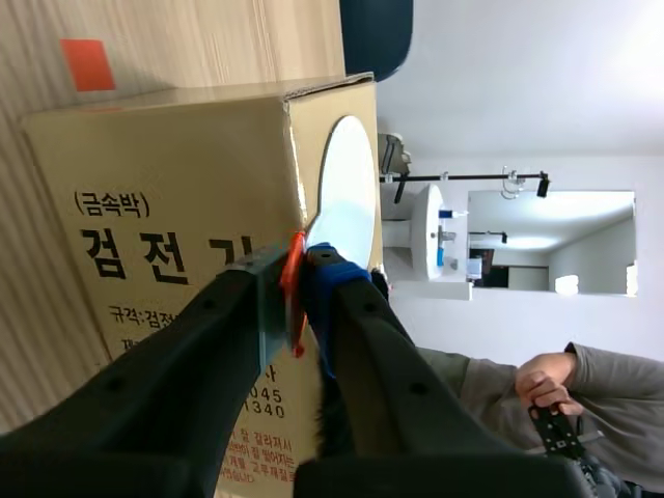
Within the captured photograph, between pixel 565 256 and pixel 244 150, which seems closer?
pixel 244 150

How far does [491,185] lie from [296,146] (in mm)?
2381

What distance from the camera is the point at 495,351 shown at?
7.422ft

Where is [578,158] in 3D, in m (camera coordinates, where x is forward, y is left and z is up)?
(2.189, -1.310, 0.481)

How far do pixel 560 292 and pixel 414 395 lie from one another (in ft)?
8.139

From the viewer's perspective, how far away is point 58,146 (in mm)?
138

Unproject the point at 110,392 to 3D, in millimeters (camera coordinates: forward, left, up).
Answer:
(60, 34, -22)

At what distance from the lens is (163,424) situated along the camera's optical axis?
64 mm

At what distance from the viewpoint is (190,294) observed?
0.479 feet

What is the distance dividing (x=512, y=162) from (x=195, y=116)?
247.5cm

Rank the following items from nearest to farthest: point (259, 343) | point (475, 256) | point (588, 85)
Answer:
point (259, 343) → point (588, 85) → point (475, 256)

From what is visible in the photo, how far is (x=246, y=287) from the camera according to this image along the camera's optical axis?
9.2 cm

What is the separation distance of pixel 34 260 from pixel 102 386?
0.130 meters

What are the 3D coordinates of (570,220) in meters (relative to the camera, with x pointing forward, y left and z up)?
(2.454, -1.415, 0.158)

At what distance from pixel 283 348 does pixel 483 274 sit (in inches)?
101.09

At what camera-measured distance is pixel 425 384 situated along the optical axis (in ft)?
0.219

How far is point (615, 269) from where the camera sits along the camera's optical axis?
217.8 cm

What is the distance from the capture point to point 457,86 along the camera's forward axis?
1.699 m

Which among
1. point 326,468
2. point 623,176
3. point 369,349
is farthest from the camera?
point 623,176

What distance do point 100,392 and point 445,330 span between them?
7.991 ft

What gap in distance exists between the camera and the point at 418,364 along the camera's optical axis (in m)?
0.071

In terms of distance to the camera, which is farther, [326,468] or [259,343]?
[259,343]

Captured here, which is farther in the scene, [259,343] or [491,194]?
[491,194]
